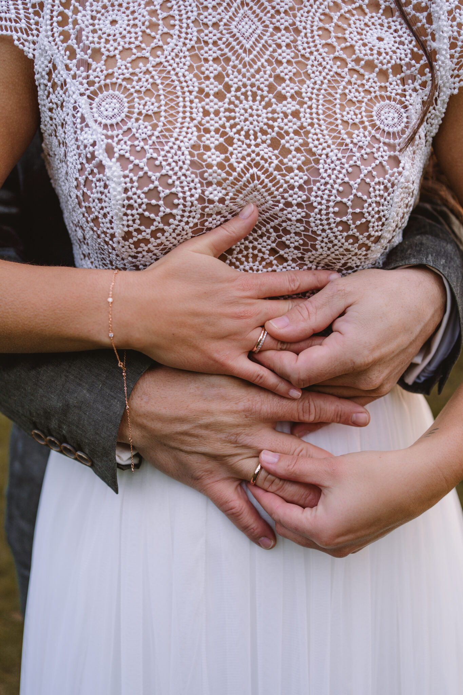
The camera is separated from the spot at (385, 134) by 21 in.
Measured from the camera, the delicate chain bracelet is 21 in away.
The distance from the delicate chain bracelet at pixel (120, 362) to the spot at (385, 134) is 10 in.
As the crow flies, the spot at (148, 330) to the spot at (88, 435) is 4 in.
The spot at (148, 330) sits 20 in from the camera.
From the lens, the spot at (26, 399) is about 22 in away.
